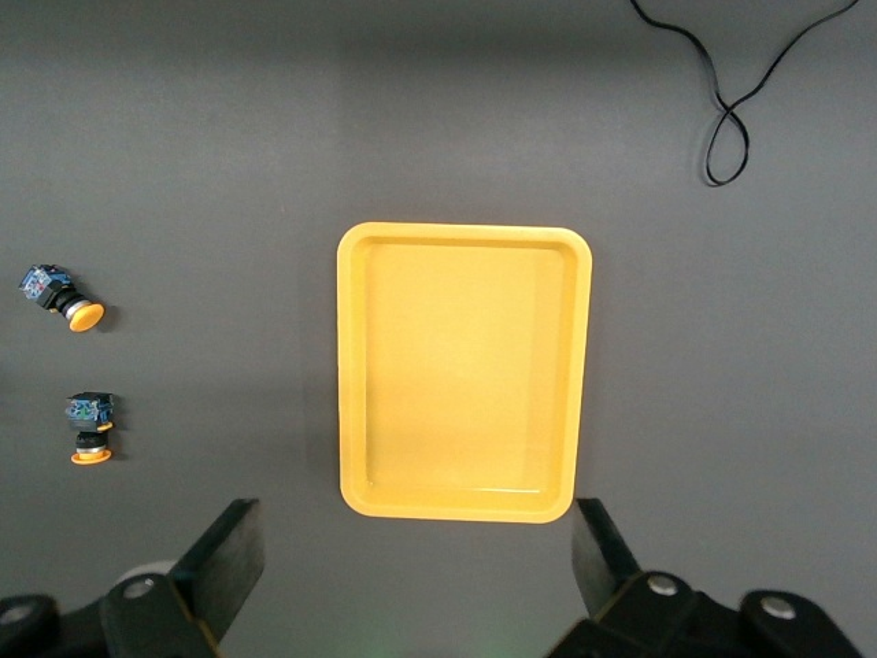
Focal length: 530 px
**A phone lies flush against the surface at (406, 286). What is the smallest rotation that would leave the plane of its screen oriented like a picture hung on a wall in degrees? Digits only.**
90

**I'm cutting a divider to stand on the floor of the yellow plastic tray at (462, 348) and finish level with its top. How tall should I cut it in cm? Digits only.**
3

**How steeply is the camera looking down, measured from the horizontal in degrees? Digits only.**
79

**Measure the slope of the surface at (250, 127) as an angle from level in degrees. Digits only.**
0

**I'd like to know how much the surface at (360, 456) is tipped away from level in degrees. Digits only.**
56

